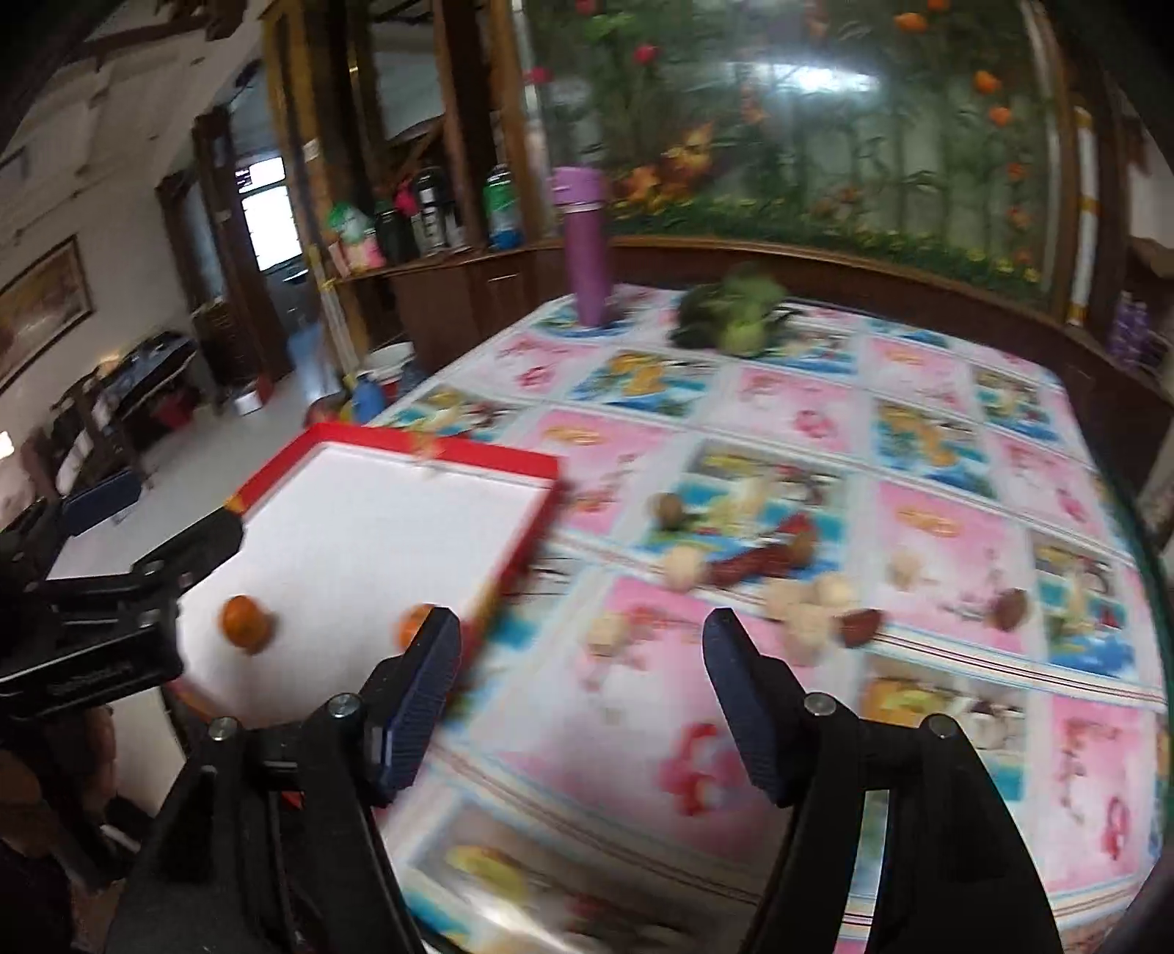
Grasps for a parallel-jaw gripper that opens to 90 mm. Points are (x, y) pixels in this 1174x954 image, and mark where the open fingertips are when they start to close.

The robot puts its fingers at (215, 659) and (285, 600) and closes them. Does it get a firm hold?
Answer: Yes

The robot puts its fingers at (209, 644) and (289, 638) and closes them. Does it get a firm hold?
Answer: Yes

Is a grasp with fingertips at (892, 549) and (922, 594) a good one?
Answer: Yes

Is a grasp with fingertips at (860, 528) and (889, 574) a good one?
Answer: No

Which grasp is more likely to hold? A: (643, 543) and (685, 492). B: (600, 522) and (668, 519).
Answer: A

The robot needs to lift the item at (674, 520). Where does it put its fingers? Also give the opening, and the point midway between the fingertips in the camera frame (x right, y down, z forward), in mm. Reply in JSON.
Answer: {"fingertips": [[625, 517], [711, 518]], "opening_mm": 55, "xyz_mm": [54, 14, 281]}

